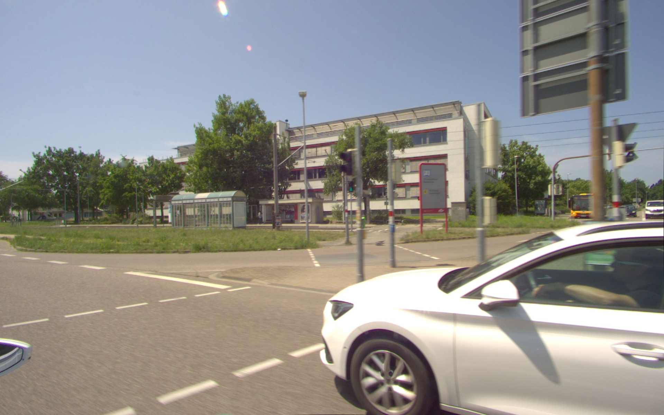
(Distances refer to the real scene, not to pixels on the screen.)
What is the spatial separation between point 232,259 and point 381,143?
23569 mm

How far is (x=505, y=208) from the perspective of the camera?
3998cm

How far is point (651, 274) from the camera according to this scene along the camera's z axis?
2.81m

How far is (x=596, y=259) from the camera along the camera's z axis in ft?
6.44

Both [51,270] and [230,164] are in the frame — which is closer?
[51,270]

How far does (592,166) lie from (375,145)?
1048 inches

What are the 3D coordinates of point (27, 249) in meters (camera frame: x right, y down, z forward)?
(-16.34, 1.86, 18.21)

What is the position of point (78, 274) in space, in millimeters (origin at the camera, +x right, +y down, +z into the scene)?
(-7210, 1645, 9645)

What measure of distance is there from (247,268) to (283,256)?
3489 mm

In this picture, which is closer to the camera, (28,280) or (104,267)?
(28,280)

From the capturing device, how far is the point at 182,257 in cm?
1365

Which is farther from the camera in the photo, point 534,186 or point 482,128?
point 534,186

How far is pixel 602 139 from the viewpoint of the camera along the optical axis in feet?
22.7

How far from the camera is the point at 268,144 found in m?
40.7

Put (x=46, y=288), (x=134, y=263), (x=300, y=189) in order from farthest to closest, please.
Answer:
(x=300, y=189) → (x=134, y=263) → (x=46, y=288)

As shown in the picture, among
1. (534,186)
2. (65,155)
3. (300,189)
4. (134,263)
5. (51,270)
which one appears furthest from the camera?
(65,155)

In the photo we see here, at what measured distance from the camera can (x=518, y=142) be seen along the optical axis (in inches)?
1770

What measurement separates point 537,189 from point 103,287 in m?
46.7

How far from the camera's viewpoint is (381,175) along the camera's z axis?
33.7 metres

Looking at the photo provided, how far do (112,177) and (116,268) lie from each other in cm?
5106

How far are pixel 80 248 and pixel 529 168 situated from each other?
44922 millimetres

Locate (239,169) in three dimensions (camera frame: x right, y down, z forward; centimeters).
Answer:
(-1115, -506, 4070)

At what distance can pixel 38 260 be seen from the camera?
43.7 feet
